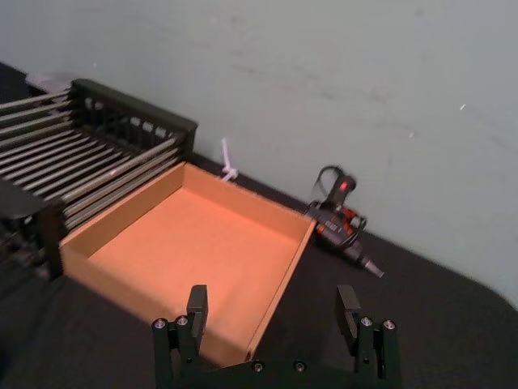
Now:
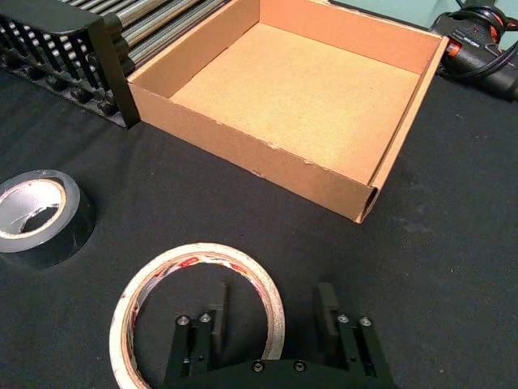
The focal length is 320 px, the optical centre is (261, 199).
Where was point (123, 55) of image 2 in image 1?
[60, 224]
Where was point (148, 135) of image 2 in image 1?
[68, 288]
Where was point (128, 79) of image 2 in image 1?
[60, 243]
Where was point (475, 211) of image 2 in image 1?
[330, 363]
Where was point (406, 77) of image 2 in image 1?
[288, 245]
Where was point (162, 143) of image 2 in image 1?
[80, 297]
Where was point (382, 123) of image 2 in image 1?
[268, 284]
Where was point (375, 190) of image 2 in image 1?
[250, 351]
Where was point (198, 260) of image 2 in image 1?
out of view
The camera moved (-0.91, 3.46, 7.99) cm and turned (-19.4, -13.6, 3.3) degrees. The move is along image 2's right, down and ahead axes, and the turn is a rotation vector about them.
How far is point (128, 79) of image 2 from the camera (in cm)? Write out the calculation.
Same point in image 1: (60, 243)
Lens distortion: small
Without the rotation = (60, 243) rotated by (19.4, 13.6, -3.3) degrees = (153, 143)
Disparity in y = 143 - 79 = 64 px
Pixels from centre = 143 - 199 = -56 px
Depth = (focal length · move down - pixels from centre · move ahead) / disparity = (320 · 3.46 - (-56) · 7.99) / 64 = (1107.2 - (-447.44)) / 64 = 1554.64 / 64 = 24.3 cm
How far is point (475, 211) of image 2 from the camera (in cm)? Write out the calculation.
Same point in image 1: (330, 363)
Lens distortion: small
Without the rotation = (330, 363) rotated by (19.4, 13.6, -3.3) degrees = (410, 244)
Disparity in x = 410 - 475 = -65 px
Pixels from centre = 410 - 261 = 149 px
Depth = (focal length · move right - pixels from centre · move ahead) / disparity = (320 · (-0.91) - 149 · 7.99) / (-65) = (-291.2 - 1190.51) / (-65) = -1481.71 / (-65) = 22.8 cm
